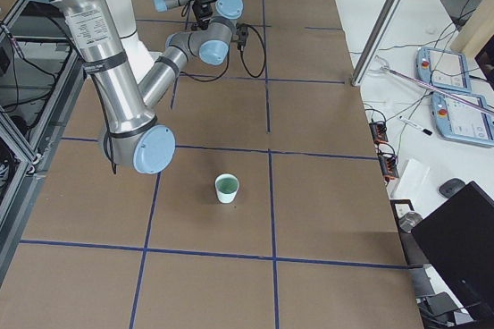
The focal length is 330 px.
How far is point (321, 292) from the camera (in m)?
0.950
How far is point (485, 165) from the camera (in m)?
1.325
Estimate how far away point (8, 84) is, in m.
2.486
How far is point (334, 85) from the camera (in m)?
1.449
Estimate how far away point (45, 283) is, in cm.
96.4
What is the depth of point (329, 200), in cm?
112.0
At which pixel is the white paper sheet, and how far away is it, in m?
(411, 184), 1.262 m
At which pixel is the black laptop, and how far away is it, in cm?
(457, 238), 82.7 cm
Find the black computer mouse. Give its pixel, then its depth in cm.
(451, 186), 122.4 cm
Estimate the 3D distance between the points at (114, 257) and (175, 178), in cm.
32.9
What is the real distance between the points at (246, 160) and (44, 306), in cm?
78.3
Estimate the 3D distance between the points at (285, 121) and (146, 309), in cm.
85.0
